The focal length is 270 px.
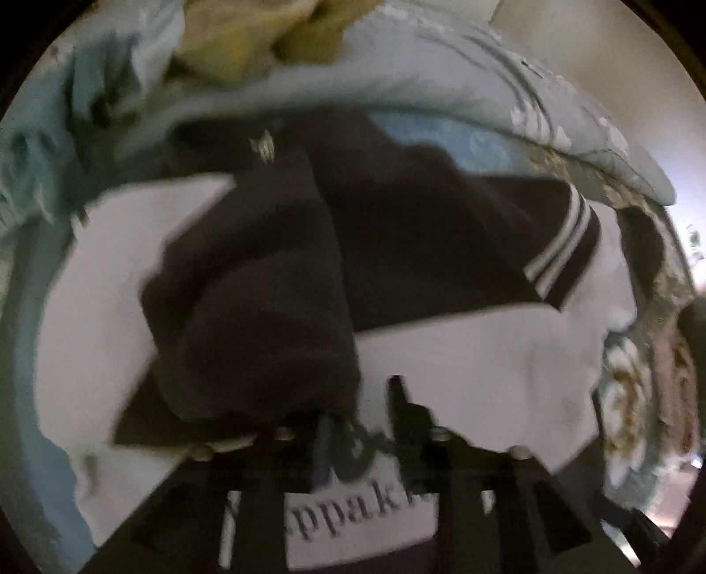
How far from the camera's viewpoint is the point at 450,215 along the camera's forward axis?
0.18m

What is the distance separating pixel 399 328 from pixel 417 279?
1.33 inches

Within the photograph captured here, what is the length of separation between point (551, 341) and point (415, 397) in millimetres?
140

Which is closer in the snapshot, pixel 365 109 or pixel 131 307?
pixel 131 307

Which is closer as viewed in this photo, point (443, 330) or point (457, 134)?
point (443, 330)

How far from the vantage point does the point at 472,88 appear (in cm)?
25.1

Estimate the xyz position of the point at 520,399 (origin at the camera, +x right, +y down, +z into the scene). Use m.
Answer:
(0.128, 0.072, 0.172)

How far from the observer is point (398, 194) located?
176mm

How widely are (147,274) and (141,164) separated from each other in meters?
0.12

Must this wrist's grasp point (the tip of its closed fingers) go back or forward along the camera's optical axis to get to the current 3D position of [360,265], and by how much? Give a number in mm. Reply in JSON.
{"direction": "forward", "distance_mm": 37}

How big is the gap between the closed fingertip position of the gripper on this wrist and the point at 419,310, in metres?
0.06

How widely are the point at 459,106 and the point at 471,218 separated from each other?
22.5cm

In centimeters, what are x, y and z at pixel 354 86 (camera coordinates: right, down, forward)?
(0.0, -23.0, 21.5)

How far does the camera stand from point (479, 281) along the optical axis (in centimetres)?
17.4

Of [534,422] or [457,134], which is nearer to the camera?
[534,422]

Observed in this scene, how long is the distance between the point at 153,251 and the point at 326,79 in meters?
0.23

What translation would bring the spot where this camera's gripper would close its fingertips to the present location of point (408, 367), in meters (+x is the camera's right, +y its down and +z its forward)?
(0.032, 0.002, 0.025)

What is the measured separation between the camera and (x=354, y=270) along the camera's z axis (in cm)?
16.6

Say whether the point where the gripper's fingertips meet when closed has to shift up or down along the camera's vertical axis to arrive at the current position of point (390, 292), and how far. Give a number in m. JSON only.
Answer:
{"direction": "up", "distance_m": 0.043}

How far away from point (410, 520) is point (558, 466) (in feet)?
0.52

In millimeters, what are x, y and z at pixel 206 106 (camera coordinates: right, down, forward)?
(-134, -180, 167)

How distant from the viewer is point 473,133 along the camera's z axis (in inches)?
9.96

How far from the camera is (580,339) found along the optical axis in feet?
0.65

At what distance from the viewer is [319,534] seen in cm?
12.1

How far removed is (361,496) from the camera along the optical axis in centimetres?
13.2
